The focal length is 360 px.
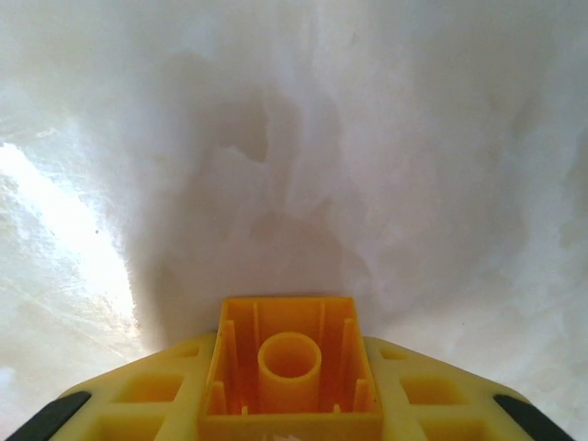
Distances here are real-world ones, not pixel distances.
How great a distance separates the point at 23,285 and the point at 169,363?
3.7 cm

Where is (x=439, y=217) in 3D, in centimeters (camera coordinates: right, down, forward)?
(3.8, -0.2, 9.0)

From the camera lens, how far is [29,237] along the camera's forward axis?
73mm

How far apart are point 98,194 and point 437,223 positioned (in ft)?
0.26

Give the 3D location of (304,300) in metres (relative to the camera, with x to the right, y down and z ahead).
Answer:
(0.004, 0.018, 0.086)

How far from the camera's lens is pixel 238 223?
0.265 ft

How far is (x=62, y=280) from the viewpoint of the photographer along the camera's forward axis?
0.08 metres

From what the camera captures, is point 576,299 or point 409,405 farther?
point 576,299

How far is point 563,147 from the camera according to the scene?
0.09 metres

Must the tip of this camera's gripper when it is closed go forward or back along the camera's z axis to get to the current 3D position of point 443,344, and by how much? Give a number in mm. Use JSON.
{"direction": "forward", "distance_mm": 19}

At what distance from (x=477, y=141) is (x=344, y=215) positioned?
3.5 centimetres

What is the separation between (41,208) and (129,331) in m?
0.04

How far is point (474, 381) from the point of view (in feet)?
0.22

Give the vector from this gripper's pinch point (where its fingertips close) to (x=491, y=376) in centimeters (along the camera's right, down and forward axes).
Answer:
(7.1, 2.0, 3.2)

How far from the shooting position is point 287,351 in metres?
0.08

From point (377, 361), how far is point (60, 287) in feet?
0.23

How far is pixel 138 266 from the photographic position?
8.1cm

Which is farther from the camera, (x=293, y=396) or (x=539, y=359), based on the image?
(x=539, y=359)

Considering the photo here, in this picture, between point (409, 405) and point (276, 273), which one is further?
point (276, 273)

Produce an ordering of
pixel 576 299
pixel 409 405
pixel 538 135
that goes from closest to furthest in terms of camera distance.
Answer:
1. pixel 409 405
2. pixel 538 135
3. pixel 576 299

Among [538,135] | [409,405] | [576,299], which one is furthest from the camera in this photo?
[576,299]

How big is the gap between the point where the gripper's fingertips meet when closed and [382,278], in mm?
31

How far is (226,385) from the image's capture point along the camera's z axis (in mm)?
72

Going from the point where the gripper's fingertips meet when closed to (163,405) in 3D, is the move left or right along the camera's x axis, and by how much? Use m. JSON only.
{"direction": "left", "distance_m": 0.021}

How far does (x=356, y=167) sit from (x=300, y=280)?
0.103 feet

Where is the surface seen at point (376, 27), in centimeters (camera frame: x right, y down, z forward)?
(1.6, -3.7, 6.7)

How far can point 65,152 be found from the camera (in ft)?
0.22
